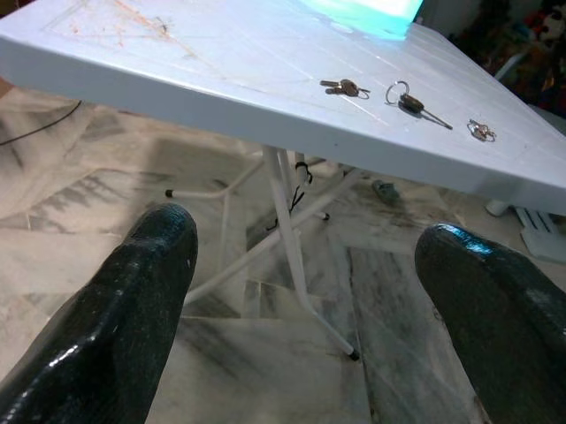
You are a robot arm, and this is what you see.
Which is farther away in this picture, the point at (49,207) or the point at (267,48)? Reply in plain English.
Comparing the point at (267,48) and the point at (49,207), the more distant object is the point at (49,207).
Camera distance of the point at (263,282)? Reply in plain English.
The camera depth at the point at (263,282) is 108.2 centimetres.
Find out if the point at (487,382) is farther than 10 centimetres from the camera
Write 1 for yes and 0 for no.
0
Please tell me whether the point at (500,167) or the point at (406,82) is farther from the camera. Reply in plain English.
Between the point at (406,82) and the point at (500,167), the one that lies farther from the camera is the point at (406,82).
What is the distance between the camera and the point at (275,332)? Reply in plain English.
The range from the camera to the point at (275,332) is 98.0 centimetres.
